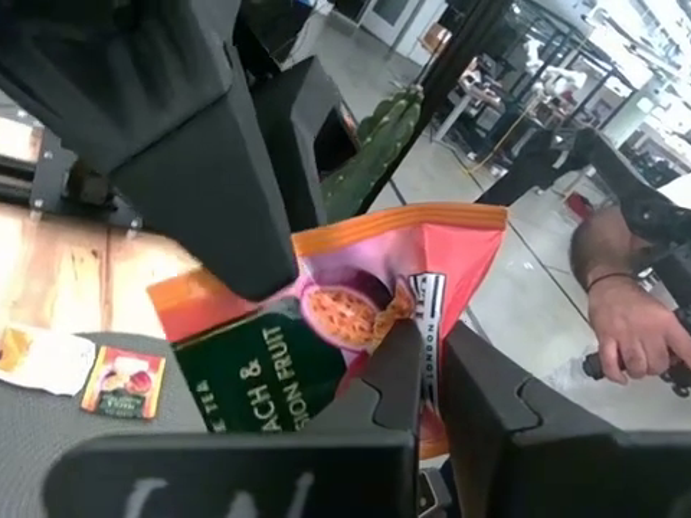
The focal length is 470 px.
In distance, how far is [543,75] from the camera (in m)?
4.570

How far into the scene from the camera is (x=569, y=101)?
4373mm

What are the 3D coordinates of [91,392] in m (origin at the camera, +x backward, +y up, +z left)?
(-0.476, -0.131, 0.247)

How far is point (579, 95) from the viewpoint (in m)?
4.277

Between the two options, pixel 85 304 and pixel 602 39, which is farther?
pixel 602 39

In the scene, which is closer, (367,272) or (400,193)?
(367,272)

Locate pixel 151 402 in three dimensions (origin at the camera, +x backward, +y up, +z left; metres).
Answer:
(-0.499, -0.149, 0.199)

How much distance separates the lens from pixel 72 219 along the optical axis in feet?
2.095

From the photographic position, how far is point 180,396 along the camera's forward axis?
527 millimetres

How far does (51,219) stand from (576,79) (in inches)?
189.36

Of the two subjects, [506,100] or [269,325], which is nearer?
[269,325]

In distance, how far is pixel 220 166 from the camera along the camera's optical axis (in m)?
0.089

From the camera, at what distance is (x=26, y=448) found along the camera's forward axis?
1.375ft

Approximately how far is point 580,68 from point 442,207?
16.610 ft

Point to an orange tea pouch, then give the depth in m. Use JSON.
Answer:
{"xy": [343, 317], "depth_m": 0.102}

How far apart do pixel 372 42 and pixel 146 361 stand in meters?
5.753

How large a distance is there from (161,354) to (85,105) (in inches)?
19.91

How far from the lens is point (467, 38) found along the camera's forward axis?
2.052ft
